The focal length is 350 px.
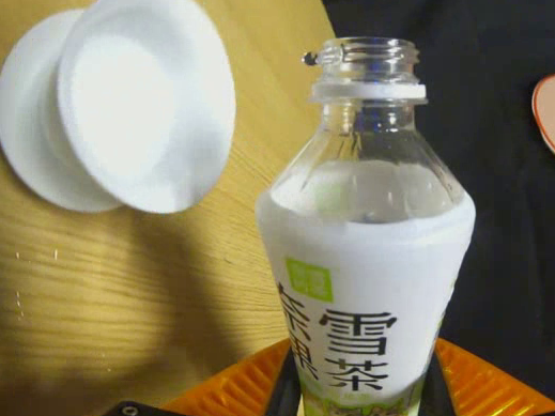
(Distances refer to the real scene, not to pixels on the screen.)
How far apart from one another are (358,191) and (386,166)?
1.1 centimetres

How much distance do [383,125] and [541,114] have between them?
23.65 inches

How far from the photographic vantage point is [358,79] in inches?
3.08

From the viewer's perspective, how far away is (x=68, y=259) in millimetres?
131

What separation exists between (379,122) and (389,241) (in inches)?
1.30

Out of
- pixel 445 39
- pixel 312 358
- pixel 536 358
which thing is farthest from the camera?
pixel 445 39

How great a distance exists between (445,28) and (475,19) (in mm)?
78

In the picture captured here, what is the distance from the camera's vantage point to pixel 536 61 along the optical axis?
1.577ft

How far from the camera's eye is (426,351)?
9.1 centimetres

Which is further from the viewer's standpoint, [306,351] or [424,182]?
[306,351]

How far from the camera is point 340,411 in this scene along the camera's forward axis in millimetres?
103

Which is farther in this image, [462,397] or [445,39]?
[445,39]

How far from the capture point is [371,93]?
0.249 feet

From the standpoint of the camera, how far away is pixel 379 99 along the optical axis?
0.255ft

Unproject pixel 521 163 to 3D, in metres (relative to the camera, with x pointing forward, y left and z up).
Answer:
(0.453, -0.391, 0.082)

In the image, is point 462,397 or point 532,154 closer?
point 462,397

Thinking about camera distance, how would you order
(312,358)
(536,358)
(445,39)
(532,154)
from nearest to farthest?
(312,358), (536,358), (532,154), (445,39)

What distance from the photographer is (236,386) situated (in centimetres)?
10.6

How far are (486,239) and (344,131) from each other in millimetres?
493

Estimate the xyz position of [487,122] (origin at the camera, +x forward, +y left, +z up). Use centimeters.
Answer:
(50.9, -36.4, 17.4)

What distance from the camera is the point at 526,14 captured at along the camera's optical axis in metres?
0.50

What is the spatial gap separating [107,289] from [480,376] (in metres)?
0.16

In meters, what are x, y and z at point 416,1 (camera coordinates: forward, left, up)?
(0.583, -0.276, 0.519)
